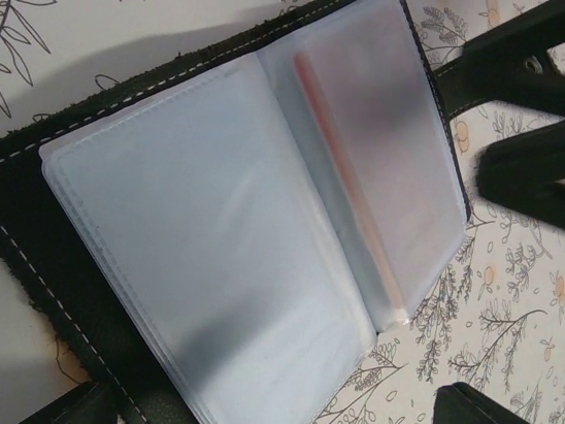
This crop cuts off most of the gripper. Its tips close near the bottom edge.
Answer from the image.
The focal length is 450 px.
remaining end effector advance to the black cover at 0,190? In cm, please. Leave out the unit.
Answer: 0.8
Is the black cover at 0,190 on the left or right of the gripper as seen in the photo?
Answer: left
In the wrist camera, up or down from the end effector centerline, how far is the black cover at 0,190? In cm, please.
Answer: 4.6 up
